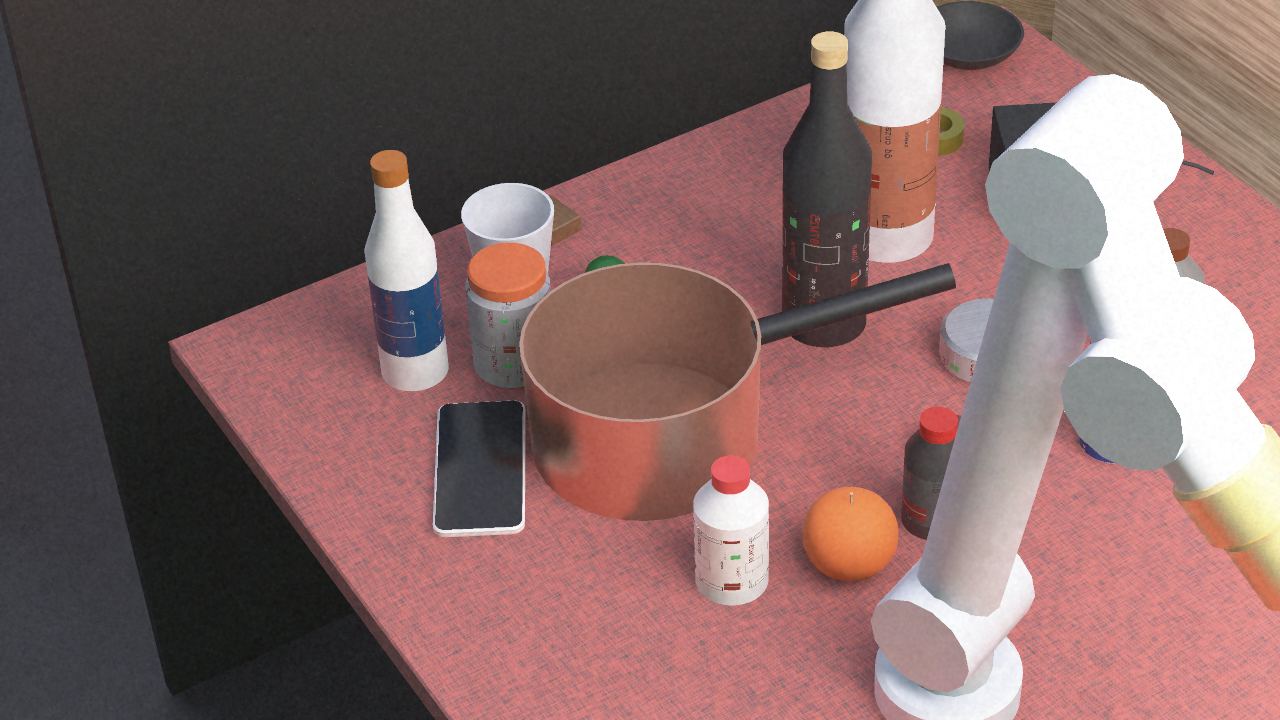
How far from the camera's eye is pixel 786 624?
1957 mm

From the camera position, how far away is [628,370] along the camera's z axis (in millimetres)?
2182

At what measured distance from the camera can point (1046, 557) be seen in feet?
6.566

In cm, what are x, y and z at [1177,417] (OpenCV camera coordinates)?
(32.2, 3.4, 148.1)

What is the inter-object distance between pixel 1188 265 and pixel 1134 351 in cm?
62.9

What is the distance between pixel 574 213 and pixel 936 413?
1.639 feet

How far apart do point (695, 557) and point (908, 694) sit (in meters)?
0.217

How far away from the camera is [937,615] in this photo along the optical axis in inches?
69.88

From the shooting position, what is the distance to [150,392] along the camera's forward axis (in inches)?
102.55

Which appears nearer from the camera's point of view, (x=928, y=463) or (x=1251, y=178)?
(x=928, y=463)

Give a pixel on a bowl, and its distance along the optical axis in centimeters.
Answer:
(979, 34), 254.9 centimeters

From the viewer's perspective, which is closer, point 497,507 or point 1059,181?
point 1059,181

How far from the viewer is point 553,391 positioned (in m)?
2.151

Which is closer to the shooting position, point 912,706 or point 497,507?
point 912,706

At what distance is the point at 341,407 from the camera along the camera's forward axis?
216.5cm

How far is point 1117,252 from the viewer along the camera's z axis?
1.488m

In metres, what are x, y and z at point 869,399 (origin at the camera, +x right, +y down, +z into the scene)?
(0.199, 0.034, 2.149)

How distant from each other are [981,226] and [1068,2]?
1.406 feet
